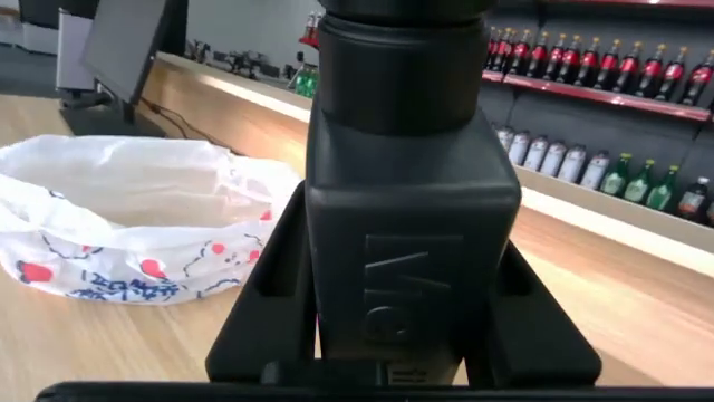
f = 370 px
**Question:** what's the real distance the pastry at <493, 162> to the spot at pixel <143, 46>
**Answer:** Not in view

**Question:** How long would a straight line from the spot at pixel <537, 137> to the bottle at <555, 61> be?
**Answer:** 35.9 cm

